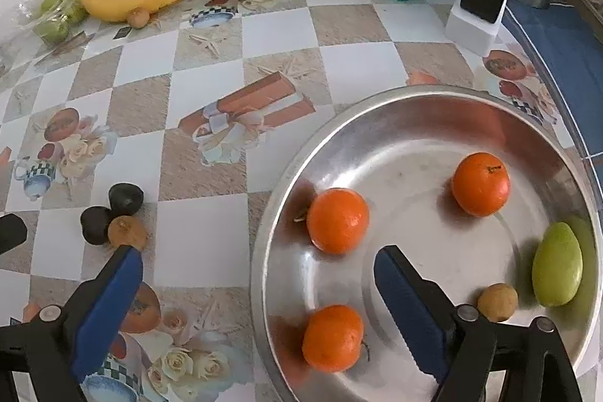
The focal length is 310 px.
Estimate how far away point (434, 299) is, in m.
0.075
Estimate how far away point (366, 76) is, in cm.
22.7
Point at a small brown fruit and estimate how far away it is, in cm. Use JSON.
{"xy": [126, 230], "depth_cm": 18.7}
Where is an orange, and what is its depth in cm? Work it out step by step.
Pixel: (338, 212)
Edge pixels: (337, 188), (337, 254)
Span in the image = 254 - 188 = 66 px
Real span: about 3.6 cm
Depth = focal length * real span / span in the image = 310 * 3.6 / 66 = 16.9 cm
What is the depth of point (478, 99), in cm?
16.6
